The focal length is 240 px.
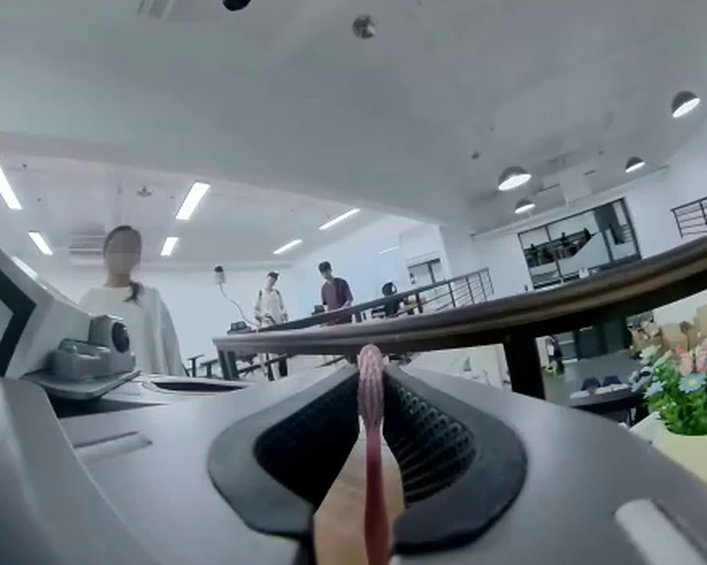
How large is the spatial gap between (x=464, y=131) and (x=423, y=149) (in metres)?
0.67

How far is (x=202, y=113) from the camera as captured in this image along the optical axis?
55.73 inches

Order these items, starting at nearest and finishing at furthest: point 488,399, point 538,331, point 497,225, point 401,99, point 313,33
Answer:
point 488,399, point 538,331, point 313,33, point 401,99, point 497,225

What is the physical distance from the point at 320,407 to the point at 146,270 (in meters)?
5.70

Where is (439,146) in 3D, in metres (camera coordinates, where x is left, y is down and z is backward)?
(-1.314, -2.066, -3.209)

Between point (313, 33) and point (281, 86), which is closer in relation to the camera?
point (313, 33)

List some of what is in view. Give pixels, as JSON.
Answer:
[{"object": "thin pink toothbrush", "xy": [373, 472]}]

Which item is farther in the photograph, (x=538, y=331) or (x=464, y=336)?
(x=464, y=336)

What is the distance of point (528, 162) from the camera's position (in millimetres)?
3644

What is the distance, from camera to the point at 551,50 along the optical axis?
4.974 feet

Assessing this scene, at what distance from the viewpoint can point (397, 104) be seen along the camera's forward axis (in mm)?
2412

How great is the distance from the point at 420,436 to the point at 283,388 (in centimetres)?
5.2

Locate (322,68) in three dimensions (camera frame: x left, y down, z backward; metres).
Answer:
(0.362, -2.120, -1.890)

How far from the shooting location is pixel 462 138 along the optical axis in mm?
3056

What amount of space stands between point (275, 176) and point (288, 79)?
1148 millimetres

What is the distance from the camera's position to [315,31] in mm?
1490

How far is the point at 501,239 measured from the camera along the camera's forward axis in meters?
5.65

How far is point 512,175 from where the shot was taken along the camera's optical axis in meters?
2.68
